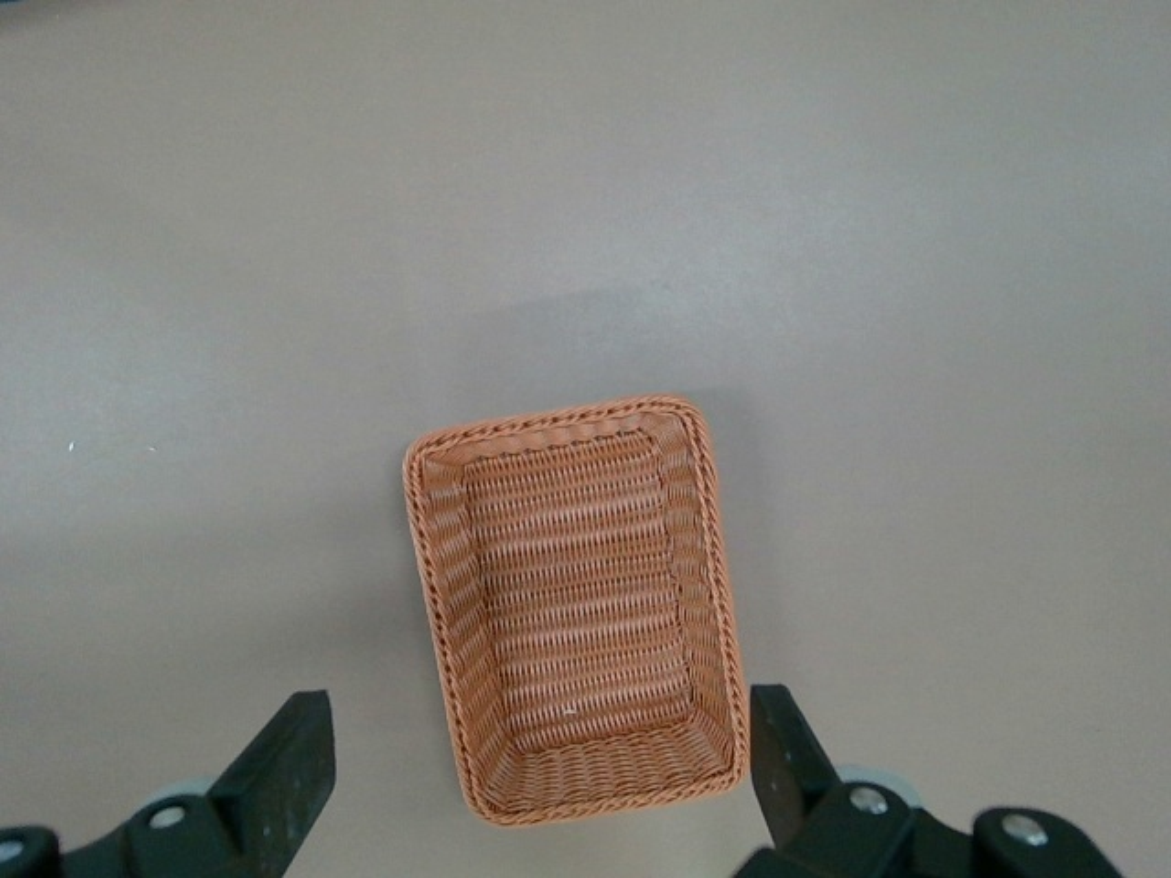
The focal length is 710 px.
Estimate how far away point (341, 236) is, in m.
0.598
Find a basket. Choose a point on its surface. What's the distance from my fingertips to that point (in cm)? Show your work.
Where the fingertips would meet: at (543, 699), depth ≈ 16.4 cm
Basket: at (568, 525), depth ≈ 62.0 cm
Forward = object depth - fingertip depth = 62.0 - 16.4 = 45.6 cm
Right of the fingertips ≈ -0.8 cm
Down from the fingertips ≈ 1.4 cm
Distance = √(forward² + right² + down²) = √(45.6² + (-0.8)² + 1.4²) = 45.6 cm
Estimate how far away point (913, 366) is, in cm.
60.9
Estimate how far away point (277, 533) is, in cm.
62.5
